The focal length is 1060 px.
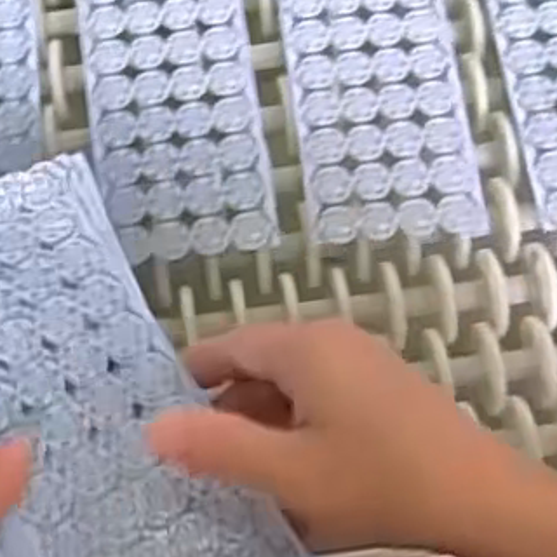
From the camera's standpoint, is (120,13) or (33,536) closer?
(33,536)

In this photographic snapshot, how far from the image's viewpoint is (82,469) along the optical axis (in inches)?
15.56

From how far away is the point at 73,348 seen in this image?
16.42 inches

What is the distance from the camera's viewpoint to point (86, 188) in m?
0.45

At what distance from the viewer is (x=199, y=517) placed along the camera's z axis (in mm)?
393

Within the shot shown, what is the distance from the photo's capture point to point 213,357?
1.325ft

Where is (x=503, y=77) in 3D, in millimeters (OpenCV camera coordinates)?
(113, -101, 537)

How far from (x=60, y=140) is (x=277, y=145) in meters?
0.11

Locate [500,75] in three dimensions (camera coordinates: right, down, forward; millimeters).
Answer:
(111, -103, 538)

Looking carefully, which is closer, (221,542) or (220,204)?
(221,542)

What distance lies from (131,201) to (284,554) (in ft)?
0.62

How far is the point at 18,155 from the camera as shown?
509 millimetres

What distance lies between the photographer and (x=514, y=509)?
33.9 centimetres

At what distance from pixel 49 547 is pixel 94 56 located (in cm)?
25.1

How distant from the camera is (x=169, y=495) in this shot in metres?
0.40

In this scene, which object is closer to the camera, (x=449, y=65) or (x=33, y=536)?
(x=33, y=536)

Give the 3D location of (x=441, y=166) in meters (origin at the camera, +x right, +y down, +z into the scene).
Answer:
(0.078, -0.055, 0.519)

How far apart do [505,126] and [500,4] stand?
0.218ft

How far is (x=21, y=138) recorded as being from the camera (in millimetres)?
510

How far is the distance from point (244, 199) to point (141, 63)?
8.9 centimetres

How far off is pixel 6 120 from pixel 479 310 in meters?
0.25
